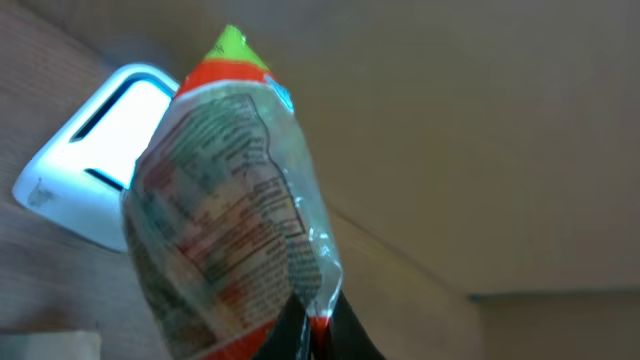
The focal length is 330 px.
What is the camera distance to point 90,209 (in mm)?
225

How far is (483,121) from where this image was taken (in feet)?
1.042

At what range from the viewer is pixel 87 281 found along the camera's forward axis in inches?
9.85

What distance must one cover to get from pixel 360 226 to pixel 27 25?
0.441 metres

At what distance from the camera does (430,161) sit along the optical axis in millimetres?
378

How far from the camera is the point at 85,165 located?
0.711ft

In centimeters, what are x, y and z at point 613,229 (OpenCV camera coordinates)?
(38.6, 6.7, 41.9)

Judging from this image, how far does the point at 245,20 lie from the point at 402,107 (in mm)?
166

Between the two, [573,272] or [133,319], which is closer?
[133,319]

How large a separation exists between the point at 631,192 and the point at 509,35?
264 millimetres

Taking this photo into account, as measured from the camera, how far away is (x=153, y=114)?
0.794 feet

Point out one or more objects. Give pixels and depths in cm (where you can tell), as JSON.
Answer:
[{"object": "snack bag", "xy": [225, 230]}, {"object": "white scanner", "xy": [90, 171], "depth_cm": 21.8}]

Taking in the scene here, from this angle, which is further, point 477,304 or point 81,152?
point 477,304

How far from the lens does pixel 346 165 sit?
1.347 feet

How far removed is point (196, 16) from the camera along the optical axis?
275 millimetres

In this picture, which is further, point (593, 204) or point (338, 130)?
point (593, 204)

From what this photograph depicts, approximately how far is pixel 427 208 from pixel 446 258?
0.536ft

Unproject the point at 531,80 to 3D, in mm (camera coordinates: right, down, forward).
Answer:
(182, -83, 274)
